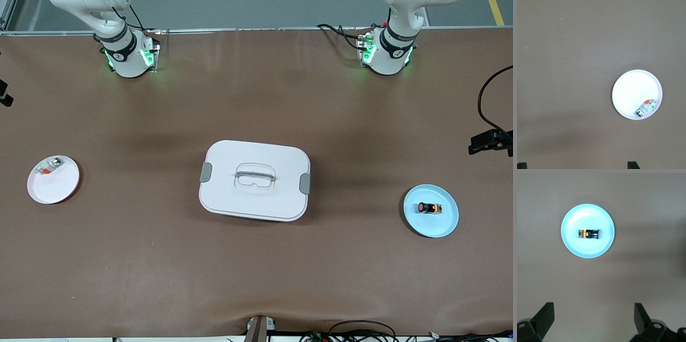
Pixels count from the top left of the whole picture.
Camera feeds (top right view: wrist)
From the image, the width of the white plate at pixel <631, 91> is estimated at 188 millimeters.
